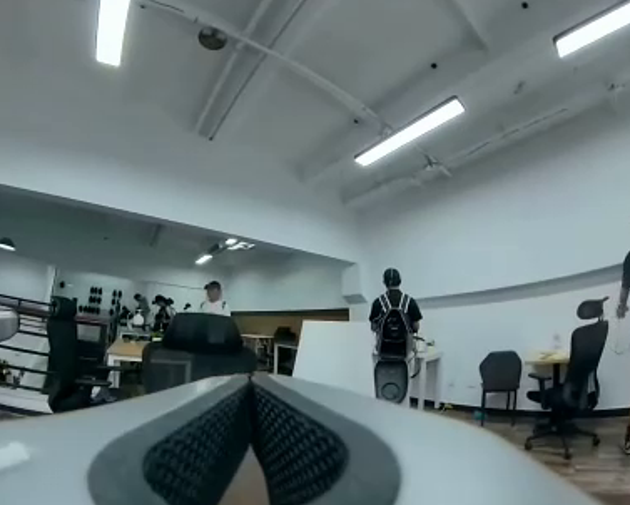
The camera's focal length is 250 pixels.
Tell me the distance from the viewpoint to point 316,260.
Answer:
556.5 cm.
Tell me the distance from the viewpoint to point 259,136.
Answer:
320.5 cm.
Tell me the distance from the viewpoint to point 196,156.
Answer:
277.7 cm.
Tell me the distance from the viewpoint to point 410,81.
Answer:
247.9 cm.
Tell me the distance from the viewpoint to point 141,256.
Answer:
456.0 cm.
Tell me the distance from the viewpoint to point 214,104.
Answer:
255.4 cm.
